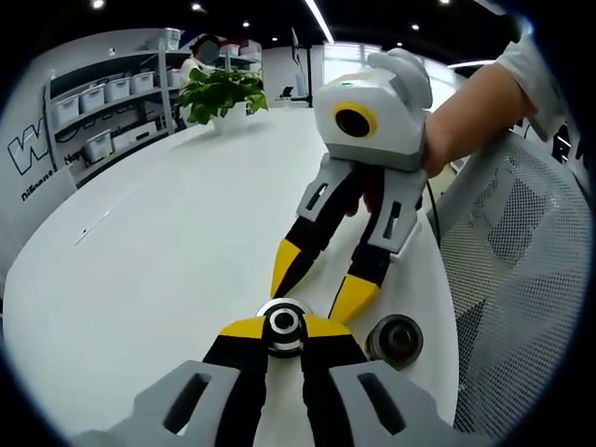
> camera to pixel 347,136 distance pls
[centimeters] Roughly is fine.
Approximately 11 cm.
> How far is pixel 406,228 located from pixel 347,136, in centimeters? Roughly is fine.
I get 7 cm.
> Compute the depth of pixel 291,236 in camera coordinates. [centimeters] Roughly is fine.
Roughly 15 cm from the viewpoint.
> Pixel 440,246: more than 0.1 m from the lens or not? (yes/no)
Yes
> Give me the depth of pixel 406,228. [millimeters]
Its depth is about 108 mm.
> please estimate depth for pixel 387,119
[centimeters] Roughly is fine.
Its depth is about 9 cm.
